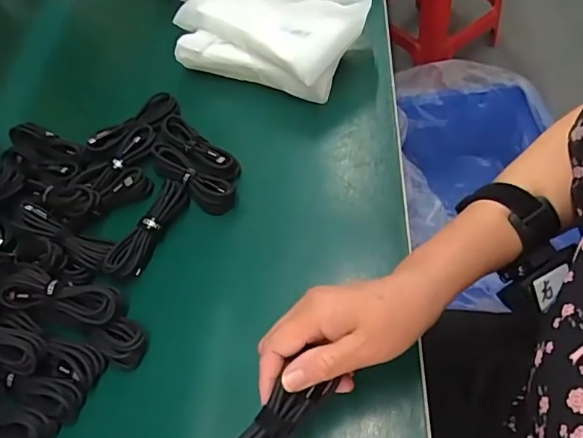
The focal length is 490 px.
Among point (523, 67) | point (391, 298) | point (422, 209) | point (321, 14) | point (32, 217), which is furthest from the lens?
point (523, 67)

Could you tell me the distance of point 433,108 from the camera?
4.036 ft

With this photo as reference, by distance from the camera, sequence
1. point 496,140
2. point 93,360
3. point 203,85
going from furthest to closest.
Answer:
point 496,140, point 203,85, point 93,360

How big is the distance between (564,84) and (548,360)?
173.4cm

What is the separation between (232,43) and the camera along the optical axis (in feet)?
1.802

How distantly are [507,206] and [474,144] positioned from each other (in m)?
1.033

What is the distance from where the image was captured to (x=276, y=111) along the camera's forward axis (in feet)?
1.851

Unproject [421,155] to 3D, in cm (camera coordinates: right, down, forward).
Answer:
(35.2, -17.2, 133.1)

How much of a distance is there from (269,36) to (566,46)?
1562mm

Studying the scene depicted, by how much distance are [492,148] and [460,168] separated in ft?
0.313

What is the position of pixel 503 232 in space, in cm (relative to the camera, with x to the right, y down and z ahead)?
(15.0, 0.9, 34.8)

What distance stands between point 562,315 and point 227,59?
0.434 metres

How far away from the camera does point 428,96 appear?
1.217 meters

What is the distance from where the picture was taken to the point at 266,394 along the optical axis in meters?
0.318

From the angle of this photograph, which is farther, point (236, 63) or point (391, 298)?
point (236, 63)

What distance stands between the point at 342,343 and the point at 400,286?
2.19 inches

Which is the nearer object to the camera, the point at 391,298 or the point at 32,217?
the point at 391,298

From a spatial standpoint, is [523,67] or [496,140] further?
[523,67]

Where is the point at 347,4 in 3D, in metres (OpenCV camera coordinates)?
(0.060, -0.232, 0.530)

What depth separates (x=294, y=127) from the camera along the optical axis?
54.8 cm

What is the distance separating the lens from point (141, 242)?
0.466m

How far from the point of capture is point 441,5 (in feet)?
4.697

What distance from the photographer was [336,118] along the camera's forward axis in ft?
1.773
